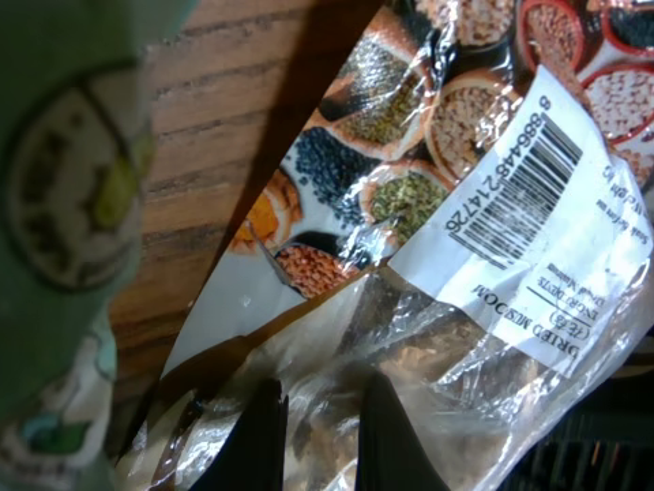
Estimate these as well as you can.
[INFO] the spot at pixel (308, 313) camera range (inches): 3
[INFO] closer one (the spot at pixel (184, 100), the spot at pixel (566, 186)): spot at pixel (184, 100)
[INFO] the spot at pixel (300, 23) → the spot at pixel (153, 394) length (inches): 3
